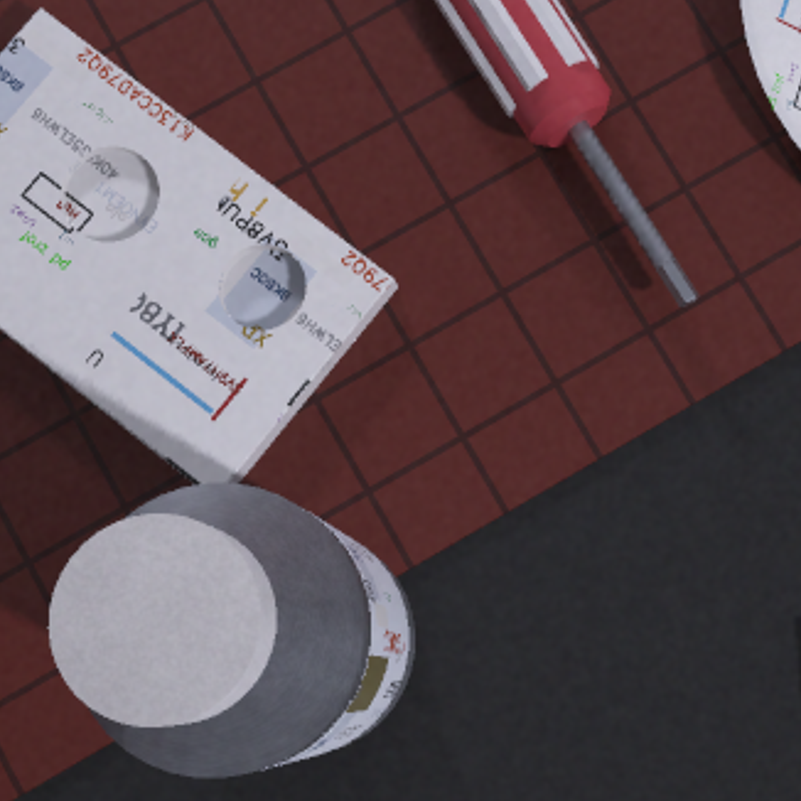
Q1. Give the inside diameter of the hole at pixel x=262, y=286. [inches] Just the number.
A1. 0.8

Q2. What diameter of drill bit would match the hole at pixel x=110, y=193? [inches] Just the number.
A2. 0.9

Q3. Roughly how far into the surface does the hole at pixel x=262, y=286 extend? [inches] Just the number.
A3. 0.2

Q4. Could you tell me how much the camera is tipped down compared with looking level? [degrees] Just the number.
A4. 79

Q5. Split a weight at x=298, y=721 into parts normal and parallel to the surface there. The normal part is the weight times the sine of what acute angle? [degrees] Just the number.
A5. 23

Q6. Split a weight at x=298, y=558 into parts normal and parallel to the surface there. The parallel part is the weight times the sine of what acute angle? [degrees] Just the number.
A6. 67

